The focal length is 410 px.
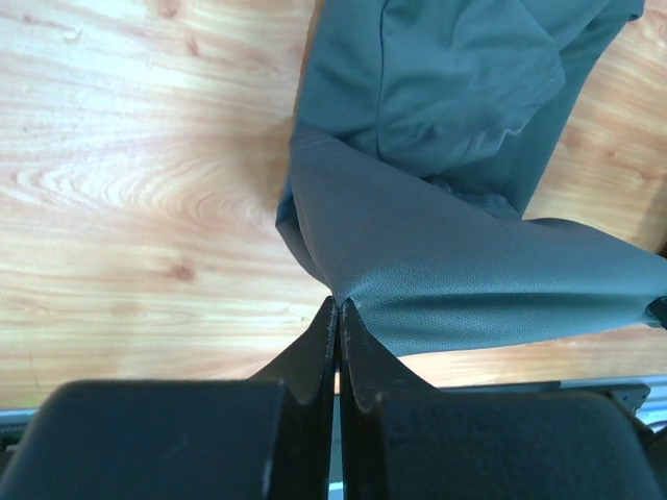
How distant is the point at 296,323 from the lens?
0.328 meters

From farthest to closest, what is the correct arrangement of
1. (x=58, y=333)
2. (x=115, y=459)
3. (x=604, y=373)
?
(x=604, y=373) > (x=58, y=333) > (x=115, y=459)

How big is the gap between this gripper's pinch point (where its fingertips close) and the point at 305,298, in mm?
173

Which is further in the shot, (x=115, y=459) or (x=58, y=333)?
(x=58, y=333)

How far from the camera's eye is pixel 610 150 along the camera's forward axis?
355mm

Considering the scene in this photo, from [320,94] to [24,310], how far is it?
0.232 meters

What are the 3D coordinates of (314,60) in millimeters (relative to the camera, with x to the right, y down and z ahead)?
(-16, -114, 239)

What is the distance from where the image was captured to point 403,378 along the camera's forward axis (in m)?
0.080

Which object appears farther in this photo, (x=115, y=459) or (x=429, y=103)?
(x=429, y=103)

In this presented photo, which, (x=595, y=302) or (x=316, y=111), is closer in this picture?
(x=595, y=302)

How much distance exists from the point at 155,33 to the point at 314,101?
3.66 inches

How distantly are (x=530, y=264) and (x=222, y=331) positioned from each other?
22.2cm

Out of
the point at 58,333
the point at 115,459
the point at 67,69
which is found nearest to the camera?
the point at 115,459

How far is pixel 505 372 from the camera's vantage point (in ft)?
1.464

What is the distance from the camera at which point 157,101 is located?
230 mm

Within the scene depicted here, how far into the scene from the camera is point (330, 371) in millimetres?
82

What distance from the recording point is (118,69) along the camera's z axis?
21.7 centimetres

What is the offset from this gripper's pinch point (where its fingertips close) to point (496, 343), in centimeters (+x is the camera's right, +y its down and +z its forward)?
(7.2, 2.1, 3.5)

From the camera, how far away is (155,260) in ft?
0.883

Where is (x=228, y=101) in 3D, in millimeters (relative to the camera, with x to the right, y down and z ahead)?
(-67, -90, 242)

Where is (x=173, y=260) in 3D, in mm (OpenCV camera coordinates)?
(-112, 5, 273)

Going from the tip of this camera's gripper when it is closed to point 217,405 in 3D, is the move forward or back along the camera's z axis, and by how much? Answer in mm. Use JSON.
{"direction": "back", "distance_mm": 117}

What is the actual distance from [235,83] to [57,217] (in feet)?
0.432

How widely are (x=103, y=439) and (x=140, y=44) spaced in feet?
0.793

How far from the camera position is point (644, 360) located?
0.535 meters

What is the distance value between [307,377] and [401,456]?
0.050m

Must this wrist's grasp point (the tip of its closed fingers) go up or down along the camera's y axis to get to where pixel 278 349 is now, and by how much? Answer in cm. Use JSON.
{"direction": "down", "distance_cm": 5.9}
